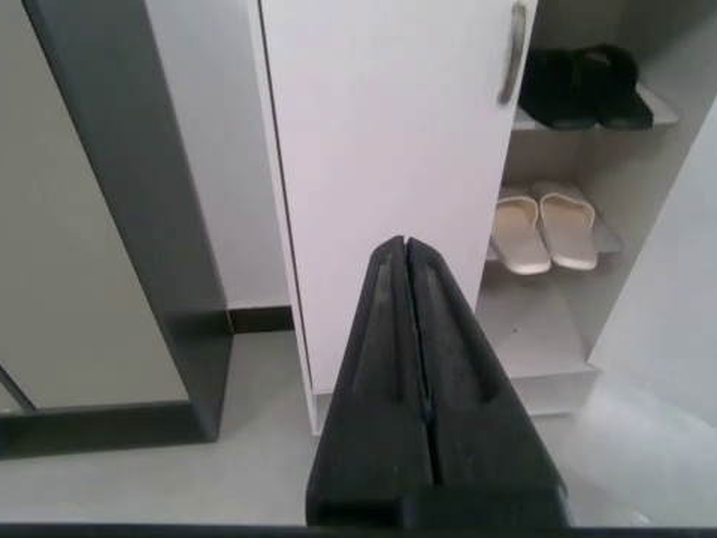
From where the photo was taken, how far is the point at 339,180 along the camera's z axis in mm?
522

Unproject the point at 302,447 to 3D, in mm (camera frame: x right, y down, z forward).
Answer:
(-97, 305, 846)

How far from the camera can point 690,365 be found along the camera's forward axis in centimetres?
69.3

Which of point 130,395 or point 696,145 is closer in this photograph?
point 696,145

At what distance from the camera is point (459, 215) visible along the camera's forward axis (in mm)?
568

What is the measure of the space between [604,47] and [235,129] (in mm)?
516

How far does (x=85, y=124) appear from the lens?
461 mm

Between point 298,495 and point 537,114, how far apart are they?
2.154 feet

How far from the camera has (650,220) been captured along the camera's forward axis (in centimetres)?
62.0

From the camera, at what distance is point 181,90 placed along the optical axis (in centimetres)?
71.0

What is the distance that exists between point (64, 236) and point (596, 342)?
0.736m

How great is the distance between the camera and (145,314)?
2.046 feet

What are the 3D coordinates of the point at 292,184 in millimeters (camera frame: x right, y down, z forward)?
(-70, -88, 520)

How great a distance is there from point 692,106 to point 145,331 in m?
0.701

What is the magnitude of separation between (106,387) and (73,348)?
8.9cm

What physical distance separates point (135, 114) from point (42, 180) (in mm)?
132

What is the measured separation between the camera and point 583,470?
82.3cm

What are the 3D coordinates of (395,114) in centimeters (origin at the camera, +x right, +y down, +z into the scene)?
(3.4, -14.9, 47.9)

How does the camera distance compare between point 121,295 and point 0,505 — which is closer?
point 121,295

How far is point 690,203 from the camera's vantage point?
0.572 m

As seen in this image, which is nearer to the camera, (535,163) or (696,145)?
(696,145)
